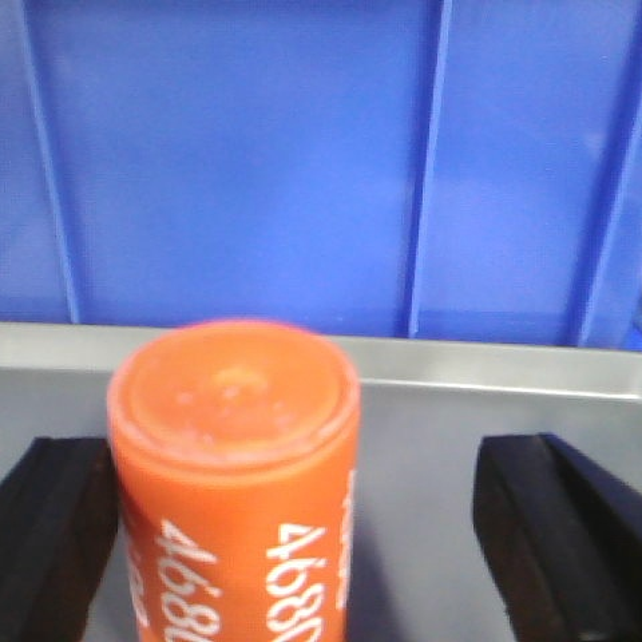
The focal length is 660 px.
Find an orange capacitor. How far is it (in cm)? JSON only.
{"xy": [233, 413], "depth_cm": 10.9}
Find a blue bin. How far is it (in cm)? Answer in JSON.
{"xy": [388, 167], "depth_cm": 24.6}
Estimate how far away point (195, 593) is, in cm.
11.0
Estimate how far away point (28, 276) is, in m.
0.27
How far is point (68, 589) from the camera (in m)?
0.08
